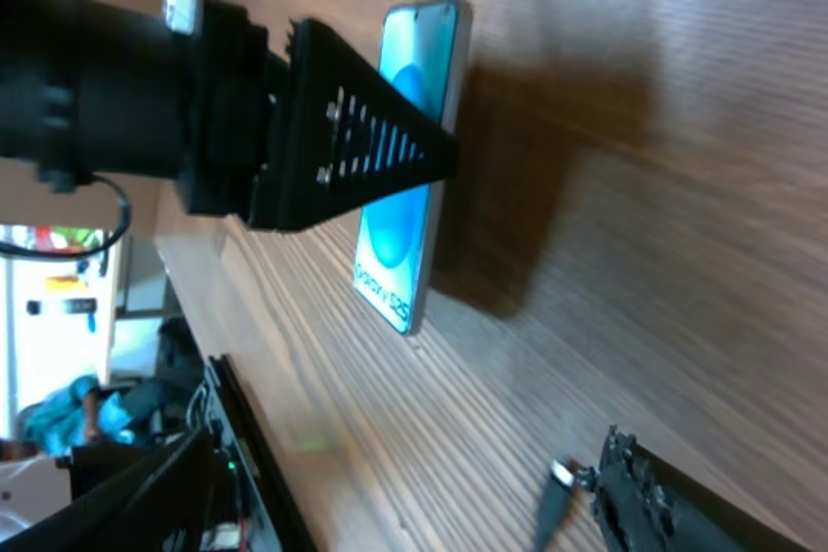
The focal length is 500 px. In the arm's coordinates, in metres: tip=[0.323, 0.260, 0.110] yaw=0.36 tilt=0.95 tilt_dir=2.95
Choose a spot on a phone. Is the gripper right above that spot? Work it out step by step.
Phone: at (427, 28)
Going straight down, the gripper lands at: (675, 378)
Gap right in the image ~ -0.078 m
Gap up in the image ~ 0.137 m
Image right, in the arm's axes = (cos(yaw), sin(yaw)) = (cos(0.36), sin(0.36)) = (0.936, 0.352)
Image up, in the arm's axes = (-sin(yaw), cos(yaw)) = (-0.352, 0.936)
Move = gap right * image right + gap up * image up = -0.078 * (0.936, 0.352) + 0.137 * (-0.352, 0.936) = (-0.121, 0.101) m
Target = tip + move = (0.323, 0.260) + (-0.121, 0.101) = (0.202, 0.361) m
Length of the move = sqrt((-0.121)**2 + 0.101**2) = 0.158 m
Lined up (within 0.02 m)? 0.158 >= 0.02, so no
